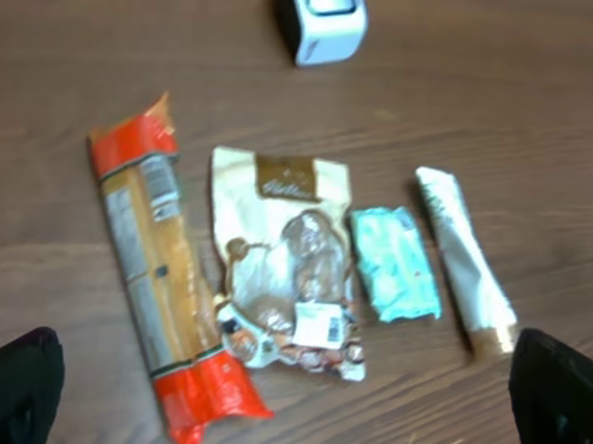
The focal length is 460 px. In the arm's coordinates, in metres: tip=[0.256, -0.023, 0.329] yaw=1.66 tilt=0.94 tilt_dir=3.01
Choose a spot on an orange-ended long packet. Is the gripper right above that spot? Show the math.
Orange-ended long packet: at (200, 381)
Where the gripper would land: (162, 394)
Error right in the picture ≈ 0.025 m
Error up in the picture ≈ 0.010 m
Picture right, in the arm's axes = (cos(yaw), sin(yaw)) = (cos(1.66), sin(1.66)) = (-0.089, 0.996)
Picture up, in the arm's axes = (-sin(yaw), cos(yaw)) = (-0.996, -0.089)
Move = error right * picture right + error up * picture up = 0.025 * (-0.089, 0.996) + 0.010 * (-0.996, -0.089) = (-0.012, 0.024) m
New position = tip + move = (0.256, -0.023) + (-0.012, 0.024) = (0.244, 0.001) m
Length of the move = sqrt((-0.012)^2 + 0.024^2) = 0.027 m
Lined up (within 0.02 m)? 0.027 >= 0.02, so no
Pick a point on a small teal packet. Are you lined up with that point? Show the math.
Small teal packet: at (395, 267)
Where the gripper would land: (162, 394)
Error right in the picture ≈ 0.218 m
Error up in the picture ≈ 0.124 m
Picture right, in the arm's axes = (cos(yaw), sin(yaw)) = (cos(1.66), sin(1.66)) = (-0.089, 0.996)
Picture up, in the arm's axes = (-sin(yaw), cos(yaw)) = (-0.996, -0.089)
Move = error right * picture right + error up * picture up = 0.218 * (-0.089, 0.996) + 0.124 * (-0.996, -0.089) = (-0.143, 0.206) m
New position = tip + move = (0.256, -0.023) + (-0.143, 0.206) = (0.113, 0.183) m
Length of the move = sqrt((-0.143)^2 + 0.206^2) = 0.251 m
Lined up (within 0.02 m)? 0.251 >= 0.02, so no
